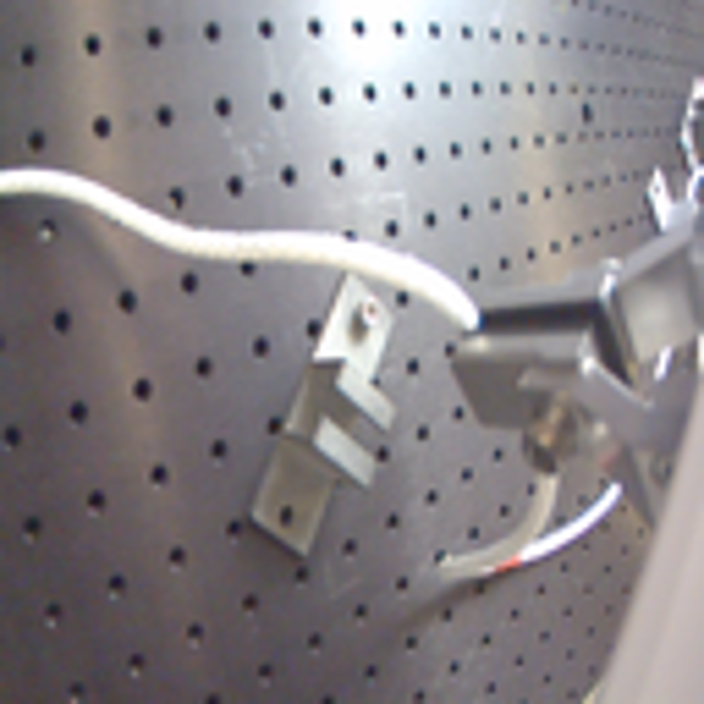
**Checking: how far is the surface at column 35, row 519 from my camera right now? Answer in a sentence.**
The depth of the surface at column 35, row 519 is 18.1 cm.

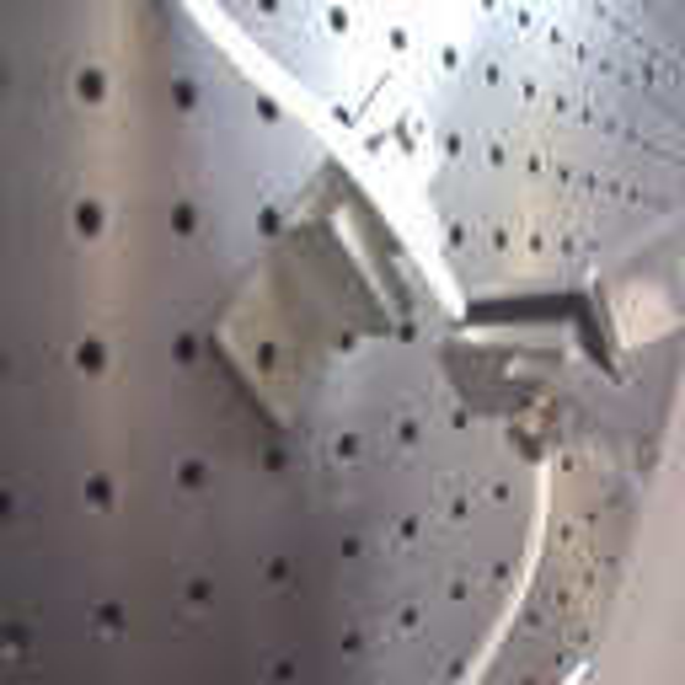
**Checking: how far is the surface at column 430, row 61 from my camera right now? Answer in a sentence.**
The depth of the surface at column 430, row 61 is 18.6 cm.

